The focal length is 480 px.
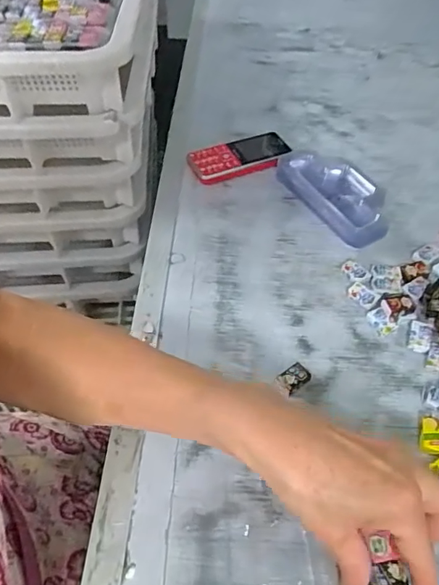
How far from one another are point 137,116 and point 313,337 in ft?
0.93

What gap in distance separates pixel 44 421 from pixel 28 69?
1.070 feet

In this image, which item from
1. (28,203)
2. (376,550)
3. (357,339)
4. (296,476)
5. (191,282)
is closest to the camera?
(296,476)

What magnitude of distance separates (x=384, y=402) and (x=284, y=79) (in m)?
0.52

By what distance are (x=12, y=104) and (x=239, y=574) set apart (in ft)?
1.48

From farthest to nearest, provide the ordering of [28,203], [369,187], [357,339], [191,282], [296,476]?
[28,203] > [369,187] > [191,282] > [357,339] > [296,476]

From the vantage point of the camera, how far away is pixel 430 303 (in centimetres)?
42.6

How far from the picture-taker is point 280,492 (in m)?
0.26

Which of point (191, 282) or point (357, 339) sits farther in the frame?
point (191, 282)

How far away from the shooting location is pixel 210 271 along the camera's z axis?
0.47 m

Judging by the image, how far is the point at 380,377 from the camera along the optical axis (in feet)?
1.29

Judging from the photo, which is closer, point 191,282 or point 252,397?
point 252,397

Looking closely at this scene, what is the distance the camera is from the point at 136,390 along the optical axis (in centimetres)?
28.2

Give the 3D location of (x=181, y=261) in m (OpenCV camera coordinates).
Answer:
(-0.038, -0.030, 0.475)

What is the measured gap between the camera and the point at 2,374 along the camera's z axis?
0.31 metres

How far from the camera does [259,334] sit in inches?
16.46

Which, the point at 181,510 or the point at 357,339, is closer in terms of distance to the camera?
the point at 181,510

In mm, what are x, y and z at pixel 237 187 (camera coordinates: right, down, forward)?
(21, -122, 551)

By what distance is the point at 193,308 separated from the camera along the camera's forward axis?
437 millimetres

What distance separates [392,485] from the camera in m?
0.25

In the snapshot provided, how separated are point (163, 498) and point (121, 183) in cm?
34.8

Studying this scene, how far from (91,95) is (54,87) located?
35mm

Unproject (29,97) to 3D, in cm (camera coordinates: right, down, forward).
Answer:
(-18.5, -19.1, 46.6)
